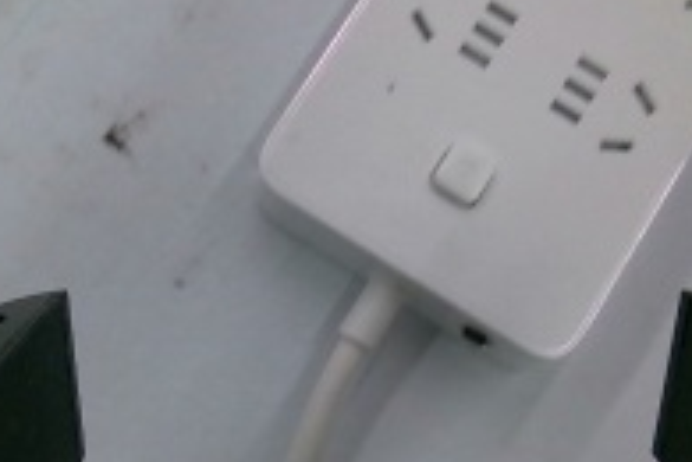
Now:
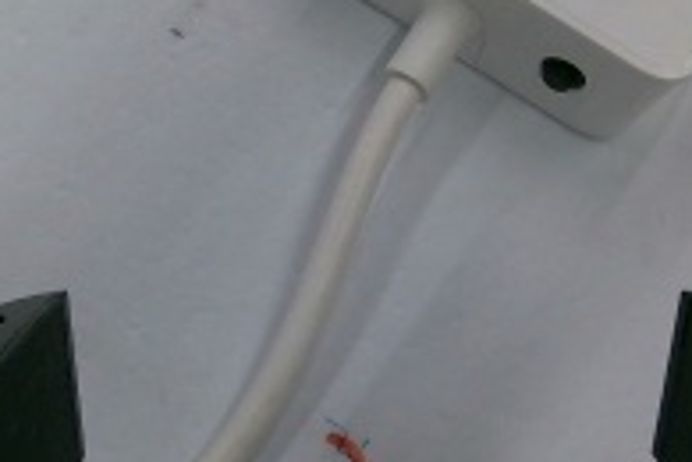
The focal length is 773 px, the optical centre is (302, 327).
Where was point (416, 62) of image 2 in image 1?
[361, 326]
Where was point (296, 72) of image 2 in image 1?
[272, 315]
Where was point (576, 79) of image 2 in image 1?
[487, 342]
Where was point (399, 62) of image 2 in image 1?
[349, 324]
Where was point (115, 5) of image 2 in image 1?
[131, 261]
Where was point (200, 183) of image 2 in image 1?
[196, 405]
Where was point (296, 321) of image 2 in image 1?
out of view
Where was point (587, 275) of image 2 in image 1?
out of view
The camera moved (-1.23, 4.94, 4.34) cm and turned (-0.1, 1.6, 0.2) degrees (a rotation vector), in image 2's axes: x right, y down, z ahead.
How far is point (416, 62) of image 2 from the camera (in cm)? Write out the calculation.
Match in image 1: (361, 326)
Lens distortion: small
Without the rotation = (361, 326) rotated by (0.1, -1.6, -0.2) degrees = (339, 324)
Shift in y = 324 - 62 = 262 px
Pixels from centre = 324 - 327 = -3 px
Depth = (focal length · move down - pixels from centre · move ahead) / shift = (773 · 4.94 - (-3) · 4.34) / 262 = (3818.62 - (-13.02)) / 262 = 3831.64 / 262 = 14.6 cm
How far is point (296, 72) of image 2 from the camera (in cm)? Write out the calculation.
Match in image 1: (272, 315)
Lens distortion: small
Without the rotation = (272, 315) rotated by (0.1, -1.6, -0.2) degrees = (250, 314)
Shift in y = 314 - 72 = 242 px
Pixels from centre = 314 - 327 = -13 px
Depth = (focal length · move down - pixels from centre · move ahead) / shift = (773 · 4.94 - (-13) · 4.34) / 242 = (3818.62 - (-56.42)) / 242 = 3875.04 / 242 = 16.0 cm
